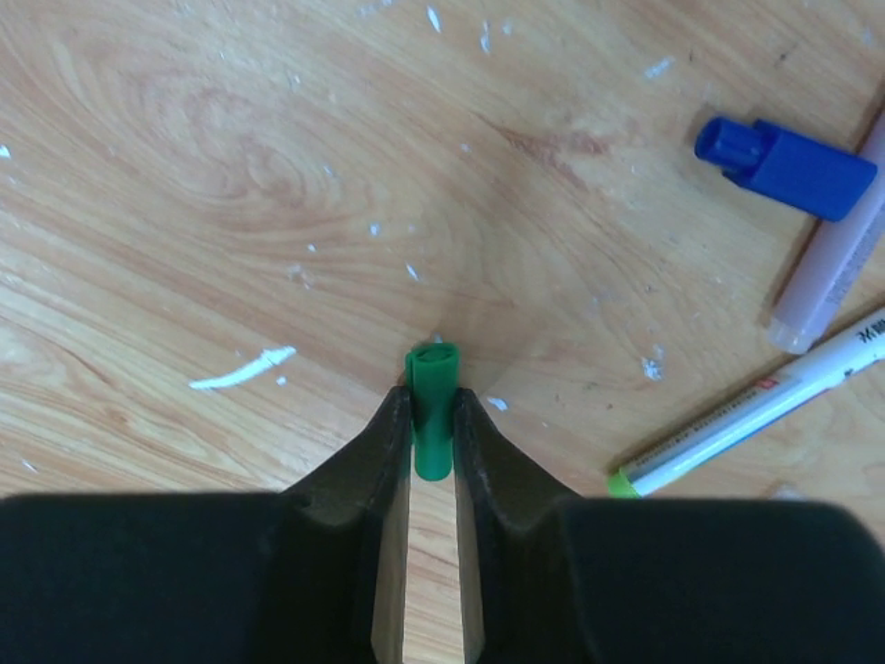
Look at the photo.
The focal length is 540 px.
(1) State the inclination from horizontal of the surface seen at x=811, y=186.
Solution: approx. 1°
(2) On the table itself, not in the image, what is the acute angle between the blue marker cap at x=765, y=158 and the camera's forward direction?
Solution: approx. 72°
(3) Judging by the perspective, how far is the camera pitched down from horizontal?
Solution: approx. 59°
